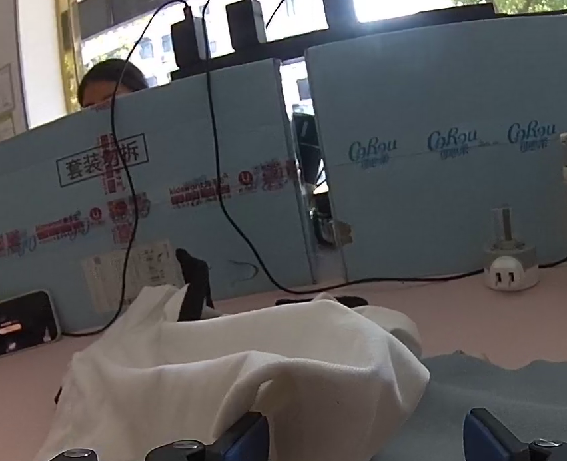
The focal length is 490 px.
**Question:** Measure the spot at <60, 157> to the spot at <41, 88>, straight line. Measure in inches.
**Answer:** 76.5

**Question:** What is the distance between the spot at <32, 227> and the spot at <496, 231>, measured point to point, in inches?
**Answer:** 22.5

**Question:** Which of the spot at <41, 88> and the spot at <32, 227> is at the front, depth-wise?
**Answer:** spot at <32, 227>

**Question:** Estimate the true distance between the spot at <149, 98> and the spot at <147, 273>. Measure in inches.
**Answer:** 8.4

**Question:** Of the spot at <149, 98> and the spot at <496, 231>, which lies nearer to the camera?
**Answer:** spot at <496, 231>

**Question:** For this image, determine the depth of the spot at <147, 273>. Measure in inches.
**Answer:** 24.2

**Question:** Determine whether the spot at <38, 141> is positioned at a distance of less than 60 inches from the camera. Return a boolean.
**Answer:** True

